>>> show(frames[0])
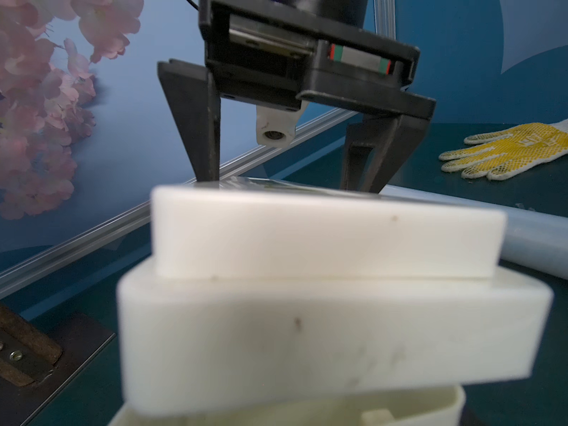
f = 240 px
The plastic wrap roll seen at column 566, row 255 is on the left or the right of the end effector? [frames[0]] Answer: right
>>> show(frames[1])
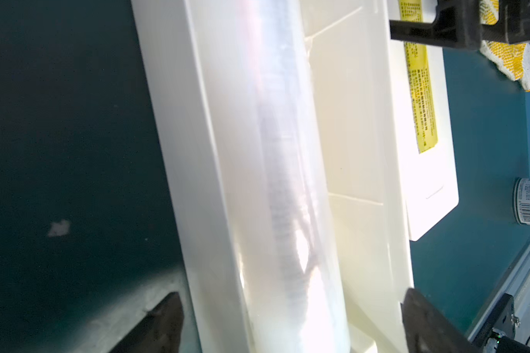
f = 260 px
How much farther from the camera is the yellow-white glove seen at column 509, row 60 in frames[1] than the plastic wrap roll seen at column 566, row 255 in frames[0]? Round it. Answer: 17 centimeters
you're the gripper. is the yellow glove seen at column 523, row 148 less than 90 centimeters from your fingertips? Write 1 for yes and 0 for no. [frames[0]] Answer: 1
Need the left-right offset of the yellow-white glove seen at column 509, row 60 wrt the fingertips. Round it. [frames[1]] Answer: 30 centimeters to the right
